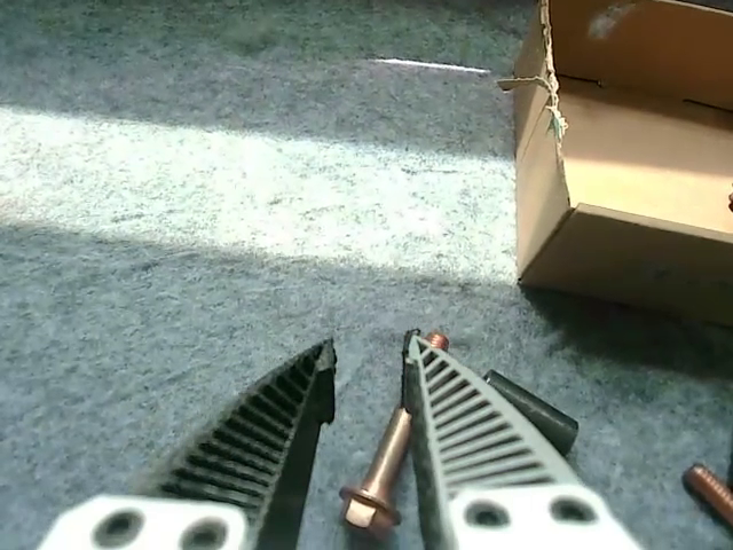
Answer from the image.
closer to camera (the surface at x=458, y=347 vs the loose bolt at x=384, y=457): The loose bolt at x=384, y=457
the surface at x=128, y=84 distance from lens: 26.0 centimeters
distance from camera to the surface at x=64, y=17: 28.2 centimeters
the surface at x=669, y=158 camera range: 27.3 centimeters
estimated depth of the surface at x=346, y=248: 22.2 centimeters
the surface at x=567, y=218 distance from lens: 18.0 centimeters
